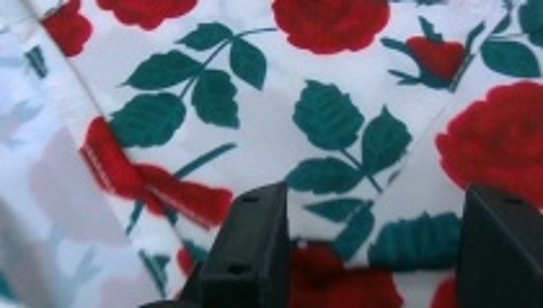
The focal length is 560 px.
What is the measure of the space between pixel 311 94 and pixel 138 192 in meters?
0.047

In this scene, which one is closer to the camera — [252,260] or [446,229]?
[252,260]

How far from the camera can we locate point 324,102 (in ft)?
0.454

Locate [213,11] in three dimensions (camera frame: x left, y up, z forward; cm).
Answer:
(1.5, 3.8, 15.8)

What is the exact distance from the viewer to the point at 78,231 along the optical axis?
5.01 inches

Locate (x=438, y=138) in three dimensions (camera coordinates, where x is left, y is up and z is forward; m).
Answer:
(-0.039, 0.004, 0.130)

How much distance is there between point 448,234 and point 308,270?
0.030 m

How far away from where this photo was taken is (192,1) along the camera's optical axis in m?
0.160

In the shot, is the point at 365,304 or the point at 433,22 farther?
the point at 433,22

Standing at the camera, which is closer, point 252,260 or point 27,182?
point 252,260

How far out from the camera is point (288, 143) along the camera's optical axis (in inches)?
5.27

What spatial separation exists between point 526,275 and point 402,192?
55mm

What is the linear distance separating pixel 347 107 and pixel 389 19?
0.104 feet

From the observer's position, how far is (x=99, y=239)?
126 mm

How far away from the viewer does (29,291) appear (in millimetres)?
121

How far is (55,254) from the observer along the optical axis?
0.410 ft

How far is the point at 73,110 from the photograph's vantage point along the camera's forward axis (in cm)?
14.3

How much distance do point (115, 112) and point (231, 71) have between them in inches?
1.19

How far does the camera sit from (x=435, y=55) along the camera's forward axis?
144 millimetres

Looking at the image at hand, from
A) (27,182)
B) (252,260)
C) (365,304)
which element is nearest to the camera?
(252,260)

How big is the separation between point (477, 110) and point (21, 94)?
0.369 ft

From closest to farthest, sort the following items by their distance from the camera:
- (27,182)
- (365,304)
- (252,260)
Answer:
(252,260) → (365,304) → (27,182)

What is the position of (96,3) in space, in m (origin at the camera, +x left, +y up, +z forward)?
(0.047, 0.041, 0.163)
